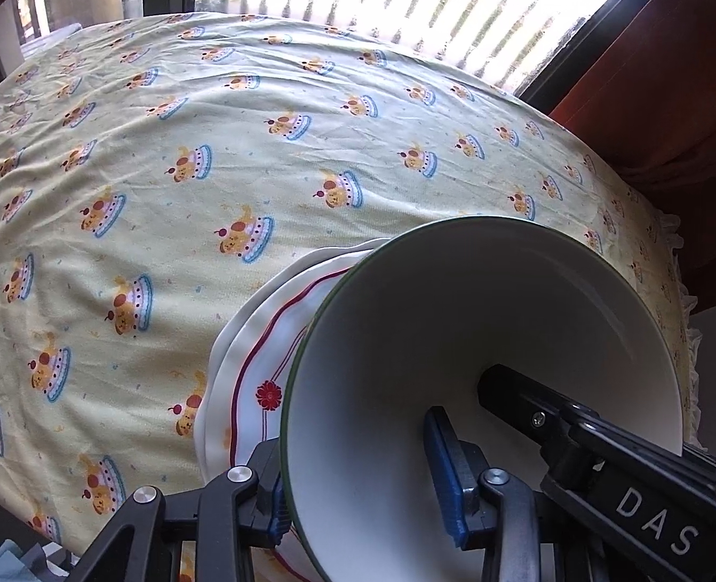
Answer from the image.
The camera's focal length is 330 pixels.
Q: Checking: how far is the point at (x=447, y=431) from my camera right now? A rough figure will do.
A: 10 cm.
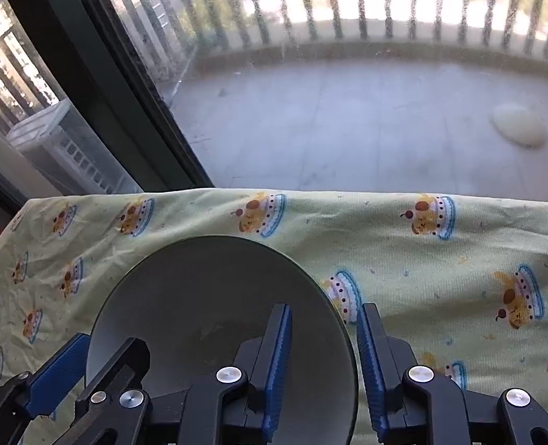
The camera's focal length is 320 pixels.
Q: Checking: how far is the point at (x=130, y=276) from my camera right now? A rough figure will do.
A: 15 cm.
